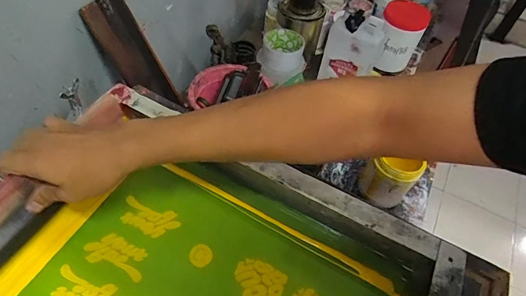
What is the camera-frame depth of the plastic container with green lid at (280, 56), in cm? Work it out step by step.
Edges: (280, 27), (280, 86)
True span across the view ≈ 12.2 cm
Span in the image = 86 - 27 = 59 px
Focal length ≈ 370 px
Distance from the camera = focal length * true span / span in the image = 370 * 12.2 / 59 = 76.5 cm
